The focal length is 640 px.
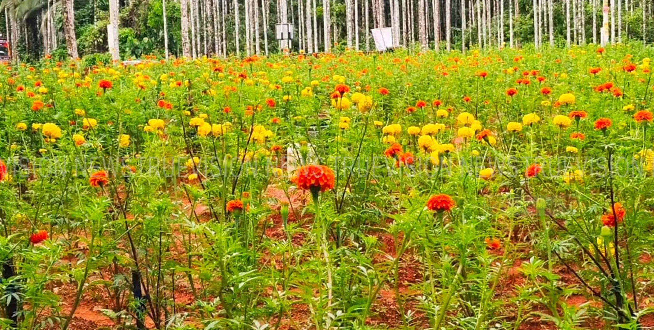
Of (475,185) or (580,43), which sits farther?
(580,43)

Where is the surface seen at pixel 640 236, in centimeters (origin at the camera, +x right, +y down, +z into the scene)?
(114, 26, 233)

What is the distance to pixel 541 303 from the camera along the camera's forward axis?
2.65m

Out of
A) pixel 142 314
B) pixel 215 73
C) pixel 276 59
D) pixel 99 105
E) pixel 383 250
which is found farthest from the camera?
pixel 276 59

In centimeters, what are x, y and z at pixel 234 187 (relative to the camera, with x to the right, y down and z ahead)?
(-41, 10, 284)

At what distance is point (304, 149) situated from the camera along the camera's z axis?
2.49 metres

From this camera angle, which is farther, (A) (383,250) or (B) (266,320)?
(A) (383,250)

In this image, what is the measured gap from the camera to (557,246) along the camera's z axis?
211 centimetres

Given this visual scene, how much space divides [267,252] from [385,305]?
2.37ft

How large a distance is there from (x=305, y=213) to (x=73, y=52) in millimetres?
11050

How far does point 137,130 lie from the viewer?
177 inches

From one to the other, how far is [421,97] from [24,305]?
4033 mm

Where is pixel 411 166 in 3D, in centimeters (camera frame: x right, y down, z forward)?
(41, 1, 309)

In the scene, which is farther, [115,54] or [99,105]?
[115,54]

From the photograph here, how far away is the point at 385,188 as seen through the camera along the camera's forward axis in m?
3.38

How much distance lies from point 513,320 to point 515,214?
0.77 m

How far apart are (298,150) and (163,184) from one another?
894 millimetres

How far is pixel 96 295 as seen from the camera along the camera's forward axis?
115 inches

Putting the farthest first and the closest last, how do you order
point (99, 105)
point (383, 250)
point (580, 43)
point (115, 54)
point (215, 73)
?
point (580, 43)
point (115, 54)
point (215, 73)
point (99, 105)
point (383, 250)

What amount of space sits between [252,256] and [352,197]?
1052mm

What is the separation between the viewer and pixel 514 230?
3506mm

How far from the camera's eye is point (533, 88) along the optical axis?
18.6ft

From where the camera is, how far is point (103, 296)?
2.98 meters
